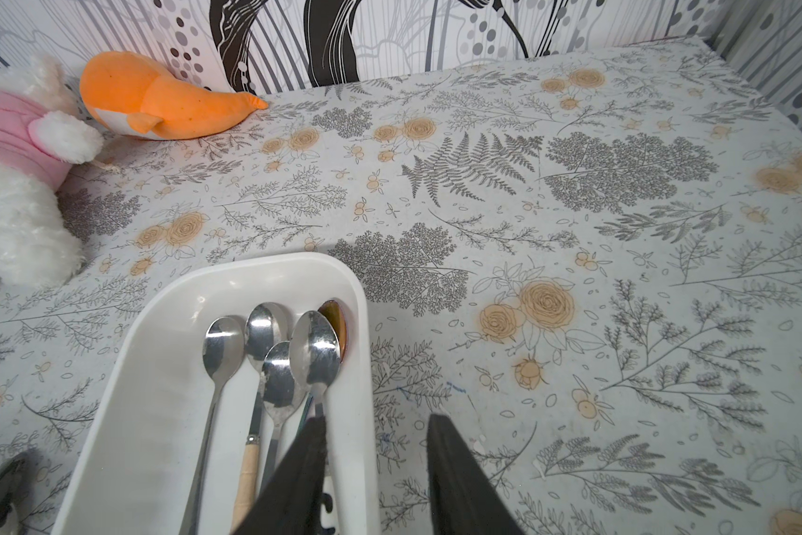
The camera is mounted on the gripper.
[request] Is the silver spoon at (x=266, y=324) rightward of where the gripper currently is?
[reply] no
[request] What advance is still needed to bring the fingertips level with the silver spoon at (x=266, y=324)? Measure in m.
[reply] roughly 0.134 metres
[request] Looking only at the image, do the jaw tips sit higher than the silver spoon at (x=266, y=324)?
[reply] no
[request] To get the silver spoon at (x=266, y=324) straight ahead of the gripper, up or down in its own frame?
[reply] down
